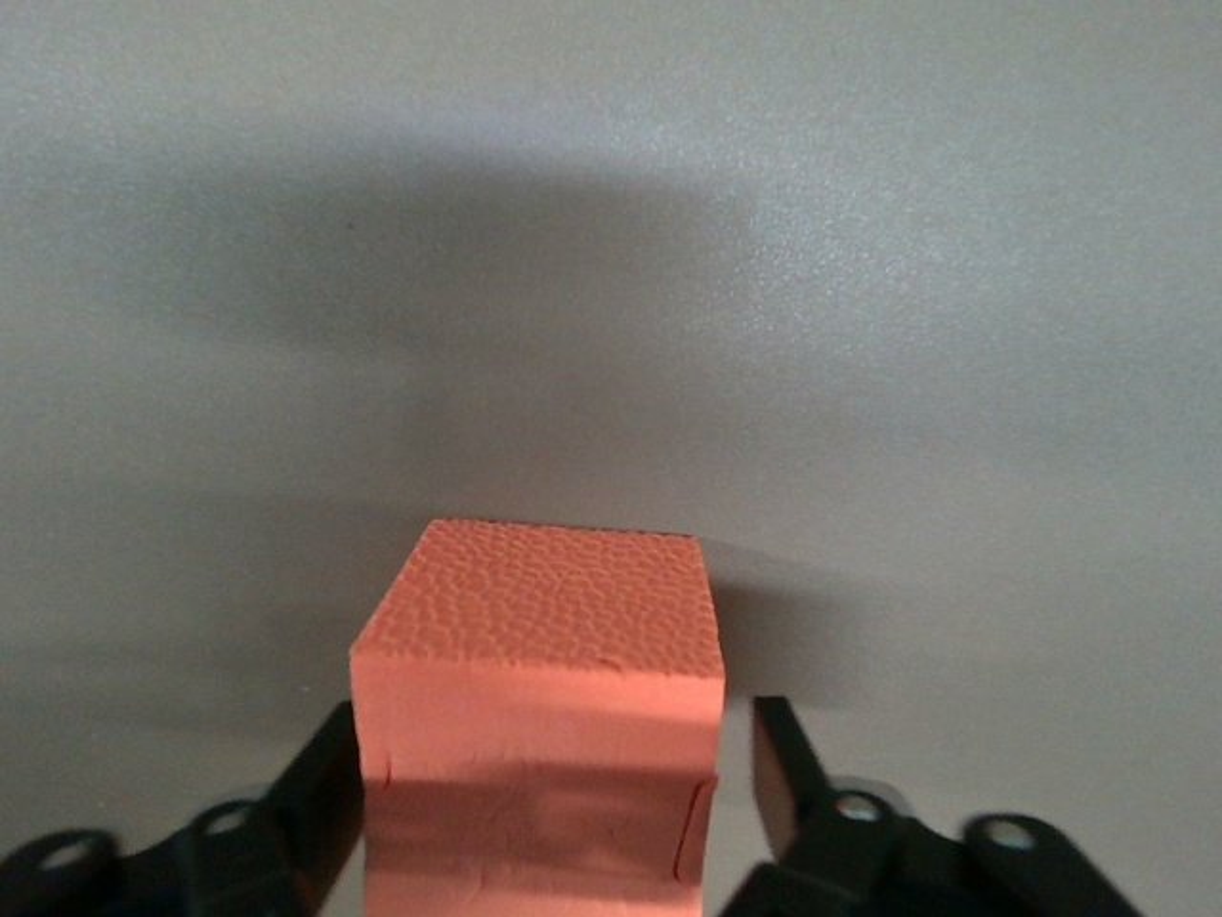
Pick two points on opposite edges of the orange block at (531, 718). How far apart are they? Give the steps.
Physical size ≈ 5.8 cm
Edge pixels: (356, 718), (718, 718)
Size in pixels = 718 - 356 = 362 px
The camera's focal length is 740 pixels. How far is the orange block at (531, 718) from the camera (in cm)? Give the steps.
Distance from the camera = focal length · physical size / size in pixels = 740 · 5.8 / 362 = 11.9 cm
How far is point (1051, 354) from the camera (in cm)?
15.2
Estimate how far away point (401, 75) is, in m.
0.140
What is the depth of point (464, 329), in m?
0.153
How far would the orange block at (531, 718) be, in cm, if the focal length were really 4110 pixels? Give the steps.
Distance from the camera = focal length · physical size / size in pixels = 4110 · 5.8 / 362 = 65.9 cm
